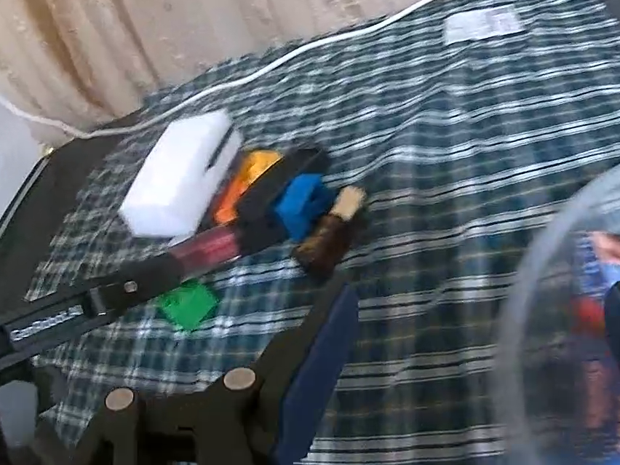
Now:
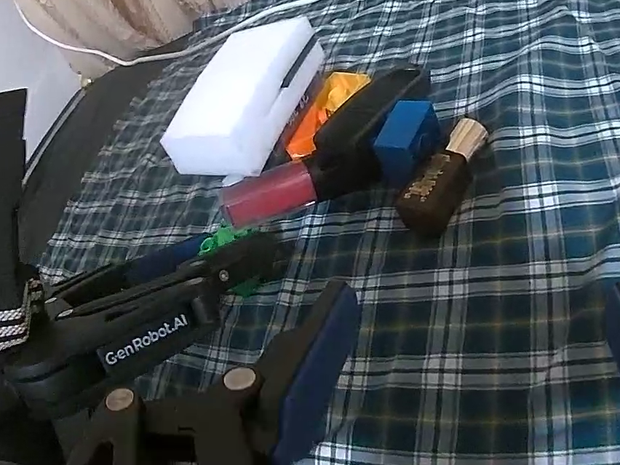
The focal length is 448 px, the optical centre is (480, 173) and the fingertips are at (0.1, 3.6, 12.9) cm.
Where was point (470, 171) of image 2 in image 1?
[352, 228]
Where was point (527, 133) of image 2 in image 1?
[397, 195]
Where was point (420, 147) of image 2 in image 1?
[311, 211]
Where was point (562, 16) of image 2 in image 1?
[438, 92]
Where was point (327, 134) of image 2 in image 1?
[244, 203]
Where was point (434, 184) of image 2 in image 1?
[320, 239]
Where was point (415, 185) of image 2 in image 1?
[308, 241]
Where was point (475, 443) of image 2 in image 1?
[346, 429]
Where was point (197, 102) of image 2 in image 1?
[145, 180]
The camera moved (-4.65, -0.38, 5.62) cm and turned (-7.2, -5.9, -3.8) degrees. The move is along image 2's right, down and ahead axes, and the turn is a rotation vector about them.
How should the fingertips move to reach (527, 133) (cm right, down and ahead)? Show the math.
Match in image 1: (397, 195)
Lens distortion: small
Corrected for the turn = (397, 195) rotated by (7.2, 5.9, 3.8) degrees = (444, 135)
Shift in x = 444 - 527 = -83 px
Pixels from centre = 444 - 480 = -36 px
Depth = (focal length * move right - pixels from centre * move ahead) / shift = (448 * (-4.65) - (-36) * 5.62) / (-83) = (-2083.2 - (-202.32)) / (-83) = -1880.88 / (-83) = 22.7 cm
Right of the camera = (x - centre x) * depth / focal length = (527 - 480) * 22.7 / 448 = 2.4 cm
Down from the camera = (y - centre y) * depth / focal length = (133 - 173) * 22.7 / 448 = -2.0 cm
Offset = (right, down, depth) - fingertips = (2.4, -2.0, 22.7) - (0.1, 3.6, 12.9) = (2.3, -5.6, 9.8) cm
Would closing now pinch that exact spot? no
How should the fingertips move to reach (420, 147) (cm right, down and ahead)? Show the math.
Match in image 1: (311, 211)
Lens distortion: too large to triangulate
Depth: about 20.6 cm
Right of the camera = (x - centre x) * depth / focal length = (420 - 480) * 20.6 / 448 = -2.8 cm
Down from the camera = (y - centre y) * depth / focal length = (147 - 173) * 20.6 / 448 = -1.2 cm
Offset = (right, down, depth) - fingertips = (-2.8, -1.2, 20.6) - (0.1, 3.6, 12.9) = (-2.9, -4.8, 7.7) cm
Would closing now pinch that exact spot? no
